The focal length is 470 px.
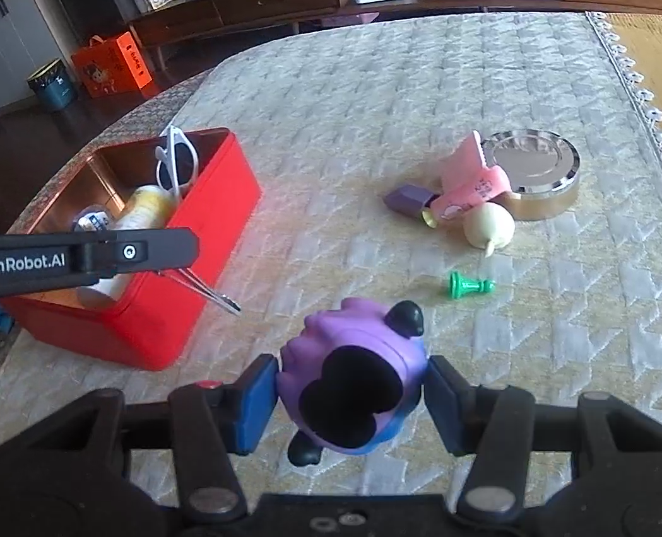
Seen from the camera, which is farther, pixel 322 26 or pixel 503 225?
pixel 322 26

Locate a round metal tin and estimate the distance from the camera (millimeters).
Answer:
(537, 173), 279 millimeters

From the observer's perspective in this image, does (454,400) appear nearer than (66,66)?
Yes

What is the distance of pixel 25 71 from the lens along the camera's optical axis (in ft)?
8.519

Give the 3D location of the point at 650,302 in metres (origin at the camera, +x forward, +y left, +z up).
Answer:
(0.221, -0.180, -0.020)

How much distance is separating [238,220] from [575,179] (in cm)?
24.5

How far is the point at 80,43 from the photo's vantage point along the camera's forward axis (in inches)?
90.45

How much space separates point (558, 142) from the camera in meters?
0.293

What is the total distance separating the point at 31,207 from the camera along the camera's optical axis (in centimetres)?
54.8

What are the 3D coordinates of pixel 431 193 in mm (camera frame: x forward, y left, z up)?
(304, -67, 50)

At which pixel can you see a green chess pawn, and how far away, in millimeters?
(468, 286), 259 millimeters

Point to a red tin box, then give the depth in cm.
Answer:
(212, 217), 32.6 cm

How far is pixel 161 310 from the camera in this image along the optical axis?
0.918ft

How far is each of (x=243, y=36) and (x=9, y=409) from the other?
2.158 m

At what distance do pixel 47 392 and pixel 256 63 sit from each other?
45.8 centimetres

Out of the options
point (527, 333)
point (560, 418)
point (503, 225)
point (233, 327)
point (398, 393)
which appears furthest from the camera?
point (233, 327)

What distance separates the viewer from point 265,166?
0.413 metres

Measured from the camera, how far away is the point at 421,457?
0.211m

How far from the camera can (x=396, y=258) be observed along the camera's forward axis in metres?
0.299

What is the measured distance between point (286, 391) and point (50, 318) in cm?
23.7
